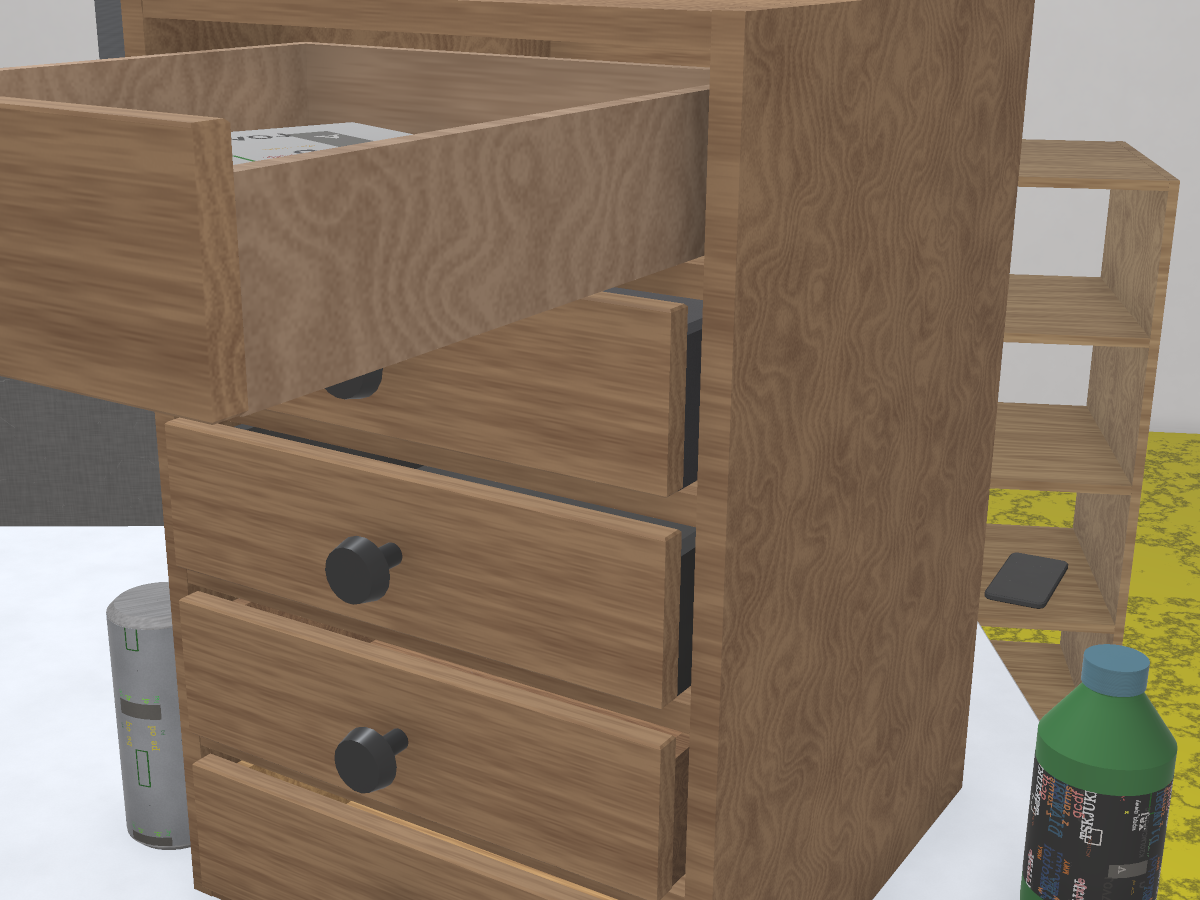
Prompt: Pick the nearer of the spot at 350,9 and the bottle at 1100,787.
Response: the spot at 350,9

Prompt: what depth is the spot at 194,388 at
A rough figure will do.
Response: 37 cm

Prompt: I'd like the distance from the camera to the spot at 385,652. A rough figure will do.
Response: 68 cm

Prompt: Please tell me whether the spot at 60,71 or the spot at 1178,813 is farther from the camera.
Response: the spot at 1178,813

